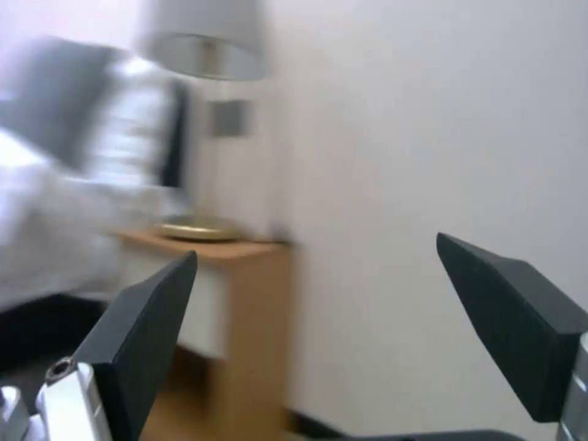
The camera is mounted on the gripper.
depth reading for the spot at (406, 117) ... 74.1cm
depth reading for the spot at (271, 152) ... 93.2cm
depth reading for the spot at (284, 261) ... 80.8cm
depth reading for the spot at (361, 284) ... 80.2cm
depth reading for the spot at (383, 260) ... 77.3cm
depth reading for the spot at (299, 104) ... 88.3cm
